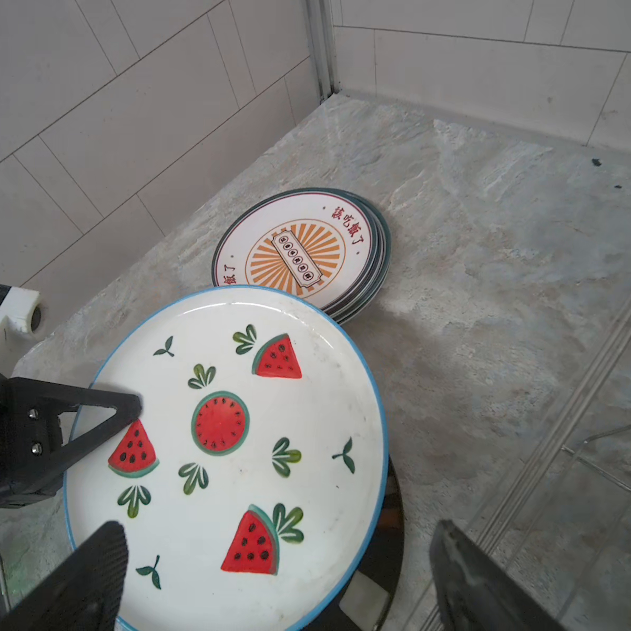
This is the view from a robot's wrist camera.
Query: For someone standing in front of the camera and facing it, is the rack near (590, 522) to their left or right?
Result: Left.
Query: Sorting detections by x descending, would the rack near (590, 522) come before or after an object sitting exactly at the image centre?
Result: Before.
